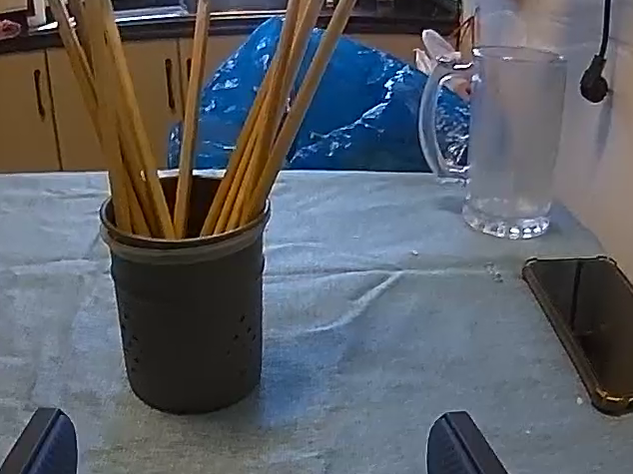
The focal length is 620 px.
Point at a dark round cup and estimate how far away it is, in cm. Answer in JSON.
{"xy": [187, 297], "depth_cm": 27.3}
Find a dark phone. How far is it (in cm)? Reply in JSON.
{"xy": [630, 365], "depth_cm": 30.3}
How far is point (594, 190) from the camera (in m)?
0.687
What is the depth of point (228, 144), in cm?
83.3
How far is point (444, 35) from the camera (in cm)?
138.7
